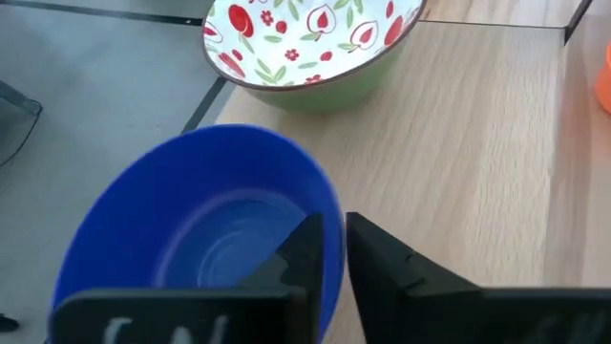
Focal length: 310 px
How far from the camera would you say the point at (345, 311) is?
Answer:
around 0.14 metres
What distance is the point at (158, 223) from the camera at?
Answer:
around 0.16 metres
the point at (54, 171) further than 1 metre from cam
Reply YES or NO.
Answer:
YES
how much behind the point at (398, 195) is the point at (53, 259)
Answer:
around 1.25 metres
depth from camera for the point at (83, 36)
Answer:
around 2.29 metres
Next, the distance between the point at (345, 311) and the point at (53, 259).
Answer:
around 1.77 metres
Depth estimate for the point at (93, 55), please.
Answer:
around 2.13 metres
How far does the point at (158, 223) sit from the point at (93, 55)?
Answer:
around 2.58 metres
